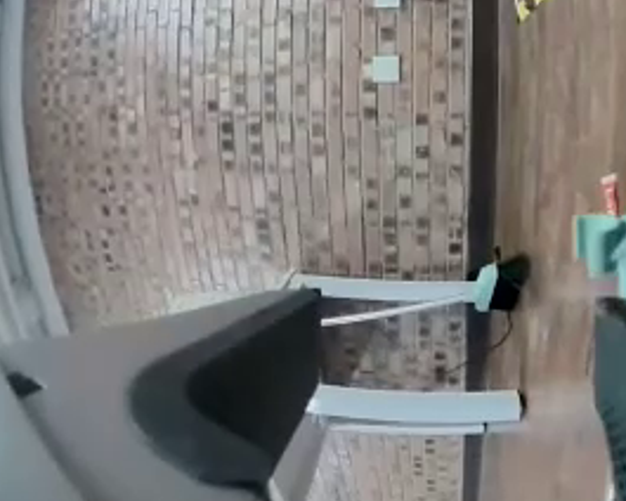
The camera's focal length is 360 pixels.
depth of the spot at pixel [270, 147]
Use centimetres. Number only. 129.8
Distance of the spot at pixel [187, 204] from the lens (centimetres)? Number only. 153.1
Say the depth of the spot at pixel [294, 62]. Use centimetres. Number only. 113.8
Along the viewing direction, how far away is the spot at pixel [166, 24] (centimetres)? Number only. 126.1
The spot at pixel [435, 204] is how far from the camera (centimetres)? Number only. 117.4
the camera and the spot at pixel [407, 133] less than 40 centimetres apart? No.
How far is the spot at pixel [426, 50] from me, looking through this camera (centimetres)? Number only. 96.3
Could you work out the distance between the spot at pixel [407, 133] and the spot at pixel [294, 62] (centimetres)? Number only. 46.4
